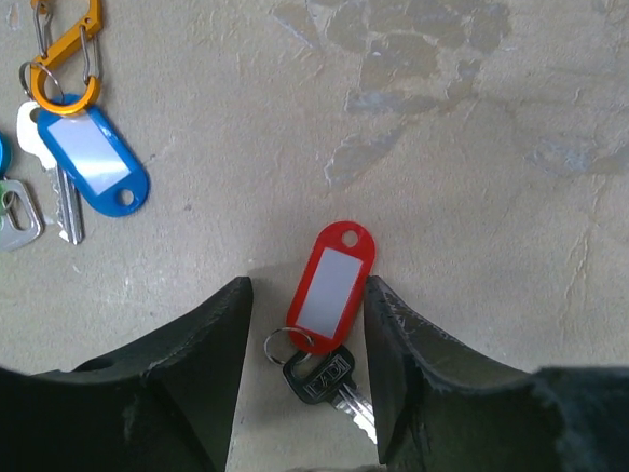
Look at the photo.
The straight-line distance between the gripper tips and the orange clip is twelve centimetres.
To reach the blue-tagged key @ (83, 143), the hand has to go left.
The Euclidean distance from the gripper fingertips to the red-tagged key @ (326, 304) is one centimetre.
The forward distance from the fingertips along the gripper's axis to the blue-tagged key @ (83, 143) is four centimetres.
